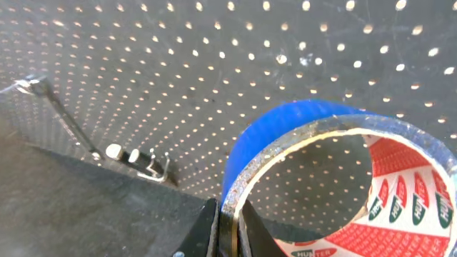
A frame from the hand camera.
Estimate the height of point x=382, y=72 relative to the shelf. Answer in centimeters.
27.8cm.

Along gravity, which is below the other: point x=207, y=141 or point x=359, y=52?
Point x=207, y=141.

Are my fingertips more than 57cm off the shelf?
No.

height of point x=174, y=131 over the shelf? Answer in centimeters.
17.3cm.

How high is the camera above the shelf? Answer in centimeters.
38.8cm.

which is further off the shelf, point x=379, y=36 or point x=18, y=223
Point x=379, y=36.

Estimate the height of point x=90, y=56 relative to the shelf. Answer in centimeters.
27.5cm.

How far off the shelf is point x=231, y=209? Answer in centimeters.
30.4cm.

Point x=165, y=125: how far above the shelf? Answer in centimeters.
18.1cm.

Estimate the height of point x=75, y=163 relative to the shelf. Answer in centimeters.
0.0cm.

